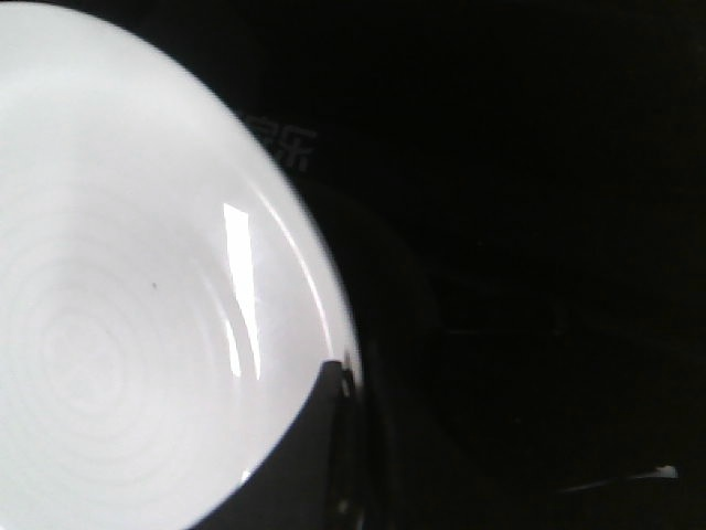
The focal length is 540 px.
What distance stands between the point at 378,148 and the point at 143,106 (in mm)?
87

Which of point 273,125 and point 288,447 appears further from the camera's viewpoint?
point 273,125

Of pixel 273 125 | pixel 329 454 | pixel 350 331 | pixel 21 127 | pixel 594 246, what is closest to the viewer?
pixel 329 454

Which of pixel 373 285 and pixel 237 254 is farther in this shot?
pixel 373 285

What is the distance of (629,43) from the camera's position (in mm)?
173

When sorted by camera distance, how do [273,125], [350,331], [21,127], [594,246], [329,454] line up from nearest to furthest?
[329,454] < [350,331] < [21,127] < [594,246] < [273,125]

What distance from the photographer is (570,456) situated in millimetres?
166

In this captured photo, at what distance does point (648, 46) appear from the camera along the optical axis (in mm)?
171

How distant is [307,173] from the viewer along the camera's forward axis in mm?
197

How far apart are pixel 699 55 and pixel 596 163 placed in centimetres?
4.3

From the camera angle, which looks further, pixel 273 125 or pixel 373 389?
pixel 273 125

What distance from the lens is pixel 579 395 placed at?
6.58 inches

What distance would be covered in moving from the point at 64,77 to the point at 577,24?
15.3cm

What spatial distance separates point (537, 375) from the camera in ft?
0.561

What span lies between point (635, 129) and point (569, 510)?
11.7 cm

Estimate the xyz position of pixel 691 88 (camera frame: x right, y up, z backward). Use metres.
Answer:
(0.104, 0.049, -0.166)

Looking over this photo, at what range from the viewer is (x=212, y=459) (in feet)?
0.448

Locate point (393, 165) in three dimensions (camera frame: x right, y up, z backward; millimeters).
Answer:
(15, 30, -189)

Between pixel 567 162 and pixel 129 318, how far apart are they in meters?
0.138

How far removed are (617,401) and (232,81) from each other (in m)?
0.173

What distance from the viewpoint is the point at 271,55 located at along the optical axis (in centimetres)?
20.6

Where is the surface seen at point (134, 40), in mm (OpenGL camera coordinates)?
(-48, 47, -123)

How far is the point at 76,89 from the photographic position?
0.131 meters
